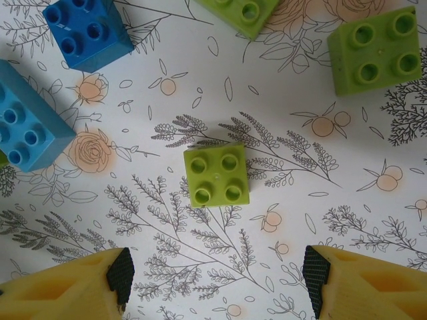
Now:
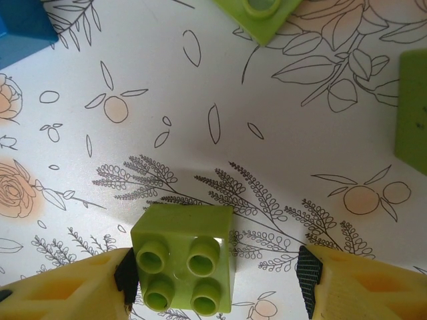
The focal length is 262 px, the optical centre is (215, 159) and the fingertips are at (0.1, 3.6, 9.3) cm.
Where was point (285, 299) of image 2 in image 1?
[285, 209]
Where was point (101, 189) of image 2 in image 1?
[156, 141]
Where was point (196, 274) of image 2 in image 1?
[226, 170]
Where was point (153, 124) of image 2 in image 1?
[191, 93]
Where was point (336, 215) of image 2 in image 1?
[309, 139]
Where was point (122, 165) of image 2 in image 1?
[171, 123]
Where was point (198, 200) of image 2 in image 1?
[221, 140]
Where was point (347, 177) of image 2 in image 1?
[311, 112]
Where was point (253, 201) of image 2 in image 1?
[256, 136]
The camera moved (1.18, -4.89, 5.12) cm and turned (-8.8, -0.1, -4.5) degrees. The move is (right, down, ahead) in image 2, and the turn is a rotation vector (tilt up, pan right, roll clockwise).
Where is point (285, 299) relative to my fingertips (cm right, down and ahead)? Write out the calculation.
Same point in image 1: (285, 209)
Lens distortion: small
With the camera's turn undone = (285, 209) rotated by (8.8, 0.1, 4.5) degrees = (282, 173)
Disparity in y = 173 - 299 = -126 px
Pixels from centre = 173 - 159 = 14 px
Depth = (focal length * move down - pixels from centre * move ahead) / disparity = (262 * (-4.89) - 14 * 5.12) / (-126) = (-1281.18 - 71.68) / (-126) = -1352.86 / (-126) = 10.7 cm
Right of the camera = (x - centre x) * depth / focal length = (285 - 215) * 10.7 / 262 = 2.9 cm
Down from the camera = (y - centre y) * depth / focal length = (299 - 159) * 10.7 / 262 = 5.7 cm
From the fingertips = (right, down, depth) - fingertips = (2.9, 5.7, 10.7) - (0.1, 3.6, 9.3) = (2.8, 2.1, 1.4) cm
Between the fingers? no
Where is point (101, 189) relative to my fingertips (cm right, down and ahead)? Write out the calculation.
Same point in image 1: (156, 141)
Lens distortion: small
With the camera's turn undone = (156, 141) rotated by (8.8, 0.1, 4.5) degrees = (158, 95)
Disparity in y = 95 - 189 = -94 px
Pixels from centre = 95 - 159 = -64 px
Depth = (focal length * move down - pixels from centre * move ahead) / disparity = (262 * (-4.89) - (-64) * 5.12) / (-94) = (-1281.18 - (-327.68)) / (-94) = -953.5 / (-94) = 10.1 cm
Right of the camera = (x - centre x) * depth / focal length = (101 - 215) * 10.1 / 262 = -4.4 cm
Down from the camera = (y - centre y) * depth / focal length = (189 - 159) * 10.1 / 262 = 1.2 cm
From the fingertips = (right, down, depth) - fingertips = (-4.4, 1.2, 10.1) - (0.1, 3.6, 9.3) = (-4.5, -2.4, 0.8) cm
Between the fingers? no
